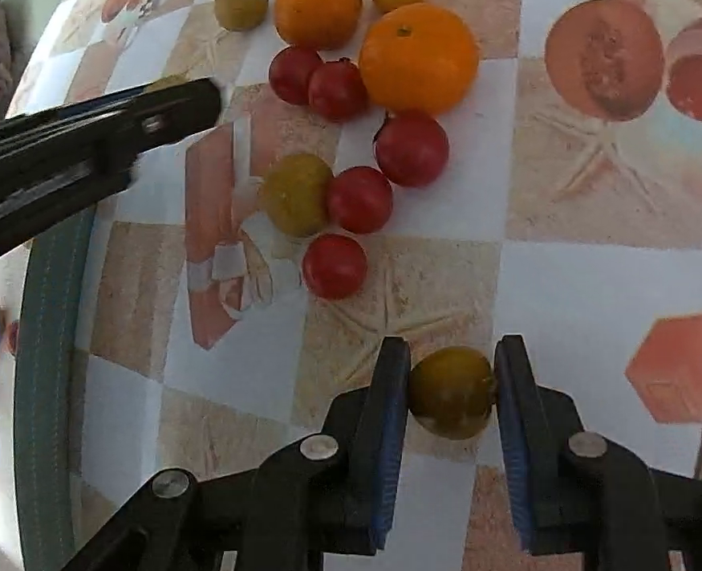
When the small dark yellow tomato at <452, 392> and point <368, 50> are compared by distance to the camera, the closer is the small dark yellow tomato at <452, 392>.
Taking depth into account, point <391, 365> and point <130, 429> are 15 centimeters apart.
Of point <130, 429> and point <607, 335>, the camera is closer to point <607, 335>.
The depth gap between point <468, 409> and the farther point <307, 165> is 5 centimeters.
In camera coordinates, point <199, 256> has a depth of 20 centimeters.
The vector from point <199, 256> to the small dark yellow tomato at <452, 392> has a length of 13 centimeters.
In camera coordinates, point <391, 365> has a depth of 11 centimeters.
